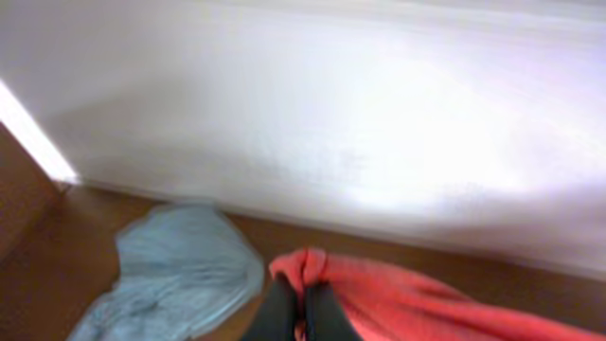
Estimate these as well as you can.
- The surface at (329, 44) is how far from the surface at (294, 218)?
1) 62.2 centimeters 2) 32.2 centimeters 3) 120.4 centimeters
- 2)
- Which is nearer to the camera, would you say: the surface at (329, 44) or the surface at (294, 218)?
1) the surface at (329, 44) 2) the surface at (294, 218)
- 1)
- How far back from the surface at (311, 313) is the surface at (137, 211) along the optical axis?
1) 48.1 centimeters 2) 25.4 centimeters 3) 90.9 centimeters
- 1)
